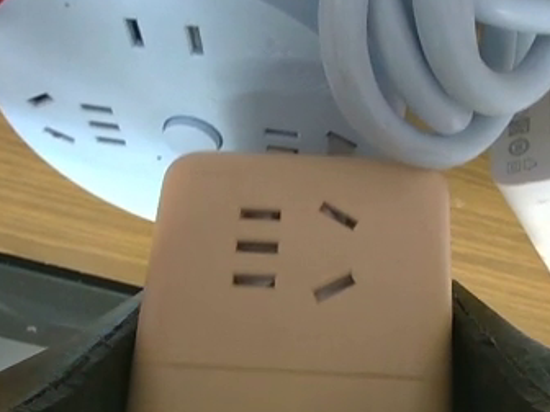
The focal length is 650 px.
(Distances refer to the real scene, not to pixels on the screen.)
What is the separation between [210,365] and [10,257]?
25.5 cm

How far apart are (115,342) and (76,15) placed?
0.220 feet

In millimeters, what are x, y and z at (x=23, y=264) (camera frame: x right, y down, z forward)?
(-128, 30, 341)

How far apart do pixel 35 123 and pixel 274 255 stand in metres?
0.08

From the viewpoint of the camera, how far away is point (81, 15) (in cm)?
13.4

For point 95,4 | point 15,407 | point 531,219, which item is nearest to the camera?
point 15,407

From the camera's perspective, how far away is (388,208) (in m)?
0.12

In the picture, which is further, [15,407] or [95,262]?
[95,262]

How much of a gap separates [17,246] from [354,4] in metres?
0.27

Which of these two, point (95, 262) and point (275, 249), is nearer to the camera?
point (275, 249)

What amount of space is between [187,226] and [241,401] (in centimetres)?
3.3

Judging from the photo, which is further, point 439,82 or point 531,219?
point 531,219

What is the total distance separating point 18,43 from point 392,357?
104 mm

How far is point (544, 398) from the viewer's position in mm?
77

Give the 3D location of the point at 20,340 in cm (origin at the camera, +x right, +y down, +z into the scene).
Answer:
(-17.6, 9.4, 46.1)

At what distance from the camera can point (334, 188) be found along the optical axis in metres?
0.12

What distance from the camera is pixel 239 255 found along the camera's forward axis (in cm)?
12.0

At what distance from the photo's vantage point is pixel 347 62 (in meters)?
0.10

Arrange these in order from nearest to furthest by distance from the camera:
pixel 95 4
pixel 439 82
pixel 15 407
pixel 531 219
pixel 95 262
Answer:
pixel 15 407, pixel 439 82, pixel 95 4, pixel 531 219, pixel 95 262

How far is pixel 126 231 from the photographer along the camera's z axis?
0.930 ft

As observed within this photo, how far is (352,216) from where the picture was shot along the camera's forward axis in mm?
121

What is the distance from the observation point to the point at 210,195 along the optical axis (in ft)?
0.41

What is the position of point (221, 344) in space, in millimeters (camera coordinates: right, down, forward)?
(-9, 25, 116)
